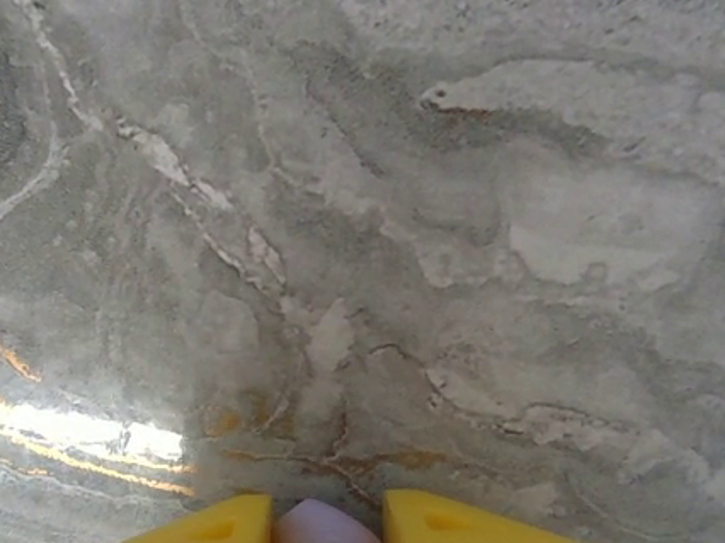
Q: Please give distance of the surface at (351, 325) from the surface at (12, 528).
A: 2.4 inches
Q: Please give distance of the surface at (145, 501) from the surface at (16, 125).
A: 2.2 inches
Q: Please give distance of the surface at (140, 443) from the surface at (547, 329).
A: 2.3 inches
